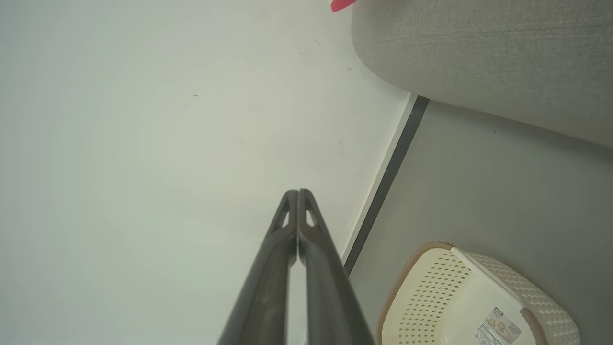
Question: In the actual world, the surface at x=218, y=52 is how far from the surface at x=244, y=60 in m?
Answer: 0.055 m.

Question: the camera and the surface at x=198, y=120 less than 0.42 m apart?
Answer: No.

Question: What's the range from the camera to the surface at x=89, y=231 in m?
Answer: 0.595 m.

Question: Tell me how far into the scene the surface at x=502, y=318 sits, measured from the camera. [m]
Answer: 0.396 m.

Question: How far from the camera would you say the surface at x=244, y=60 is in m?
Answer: 0.505 m.

